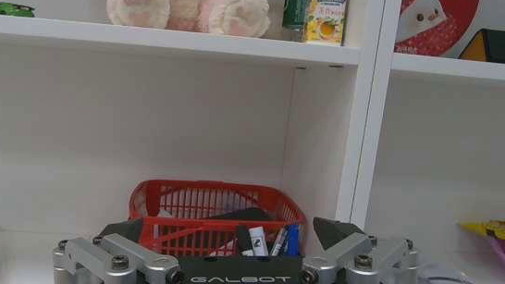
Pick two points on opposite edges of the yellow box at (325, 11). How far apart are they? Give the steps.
Actual size: about 4.5 cm
Endpoints: (306, 10), (345, 13)
Size in pixels = sqrt((345 - 306)^2 + (13 - 10)^2) = 39 px
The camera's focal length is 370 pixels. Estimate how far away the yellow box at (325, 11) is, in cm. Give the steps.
Distance = focal length * actual size / size in pixels = 370 * 4.5 / 39 = 42.7 cm
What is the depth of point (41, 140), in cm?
62.4
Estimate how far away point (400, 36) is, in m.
0.560
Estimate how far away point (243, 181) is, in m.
0.667
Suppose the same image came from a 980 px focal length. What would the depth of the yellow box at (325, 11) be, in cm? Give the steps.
Distance = focal length * actual size / size in pixels = 980 * 4.5 / 39 = 113.1 cm
